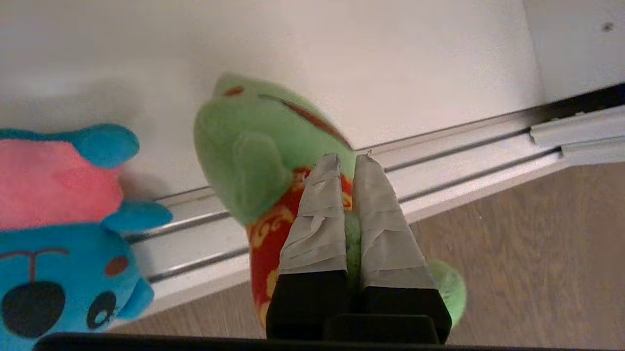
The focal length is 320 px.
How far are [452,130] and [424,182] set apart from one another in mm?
92

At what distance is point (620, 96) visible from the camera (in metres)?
0.41

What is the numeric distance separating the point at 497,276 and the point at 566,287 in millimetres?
184

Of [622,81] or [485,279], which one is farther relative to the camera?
[485,279]

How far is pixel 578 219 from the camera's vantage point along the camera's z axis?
66.8cm

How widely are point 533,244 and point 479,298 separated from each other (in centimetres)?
16.6

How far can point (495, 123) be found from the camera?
480 mm

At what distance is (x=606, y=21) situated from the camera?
15.92 inches

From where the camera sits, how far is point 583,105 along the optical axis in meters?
0.46

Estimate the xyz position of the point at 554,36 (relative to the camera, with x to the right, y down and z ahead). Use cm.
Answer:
(36.3, -21.5, 46.8)

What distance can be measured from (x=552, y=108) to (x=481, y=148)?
145 mm

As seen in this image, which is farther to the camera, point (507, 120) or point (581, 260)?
point (581, 260)

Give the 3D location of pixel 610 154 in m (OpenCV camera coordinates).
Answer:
(0.432, -0.037, 0.452)

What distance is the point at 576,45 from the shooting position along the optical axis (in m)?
0.44

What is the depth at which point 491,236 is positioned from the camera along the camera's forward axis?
1.914 ft

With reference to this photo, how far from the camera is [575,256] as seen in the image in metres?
0.67

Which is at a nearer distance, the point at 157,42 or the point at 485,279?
the point at 157,42
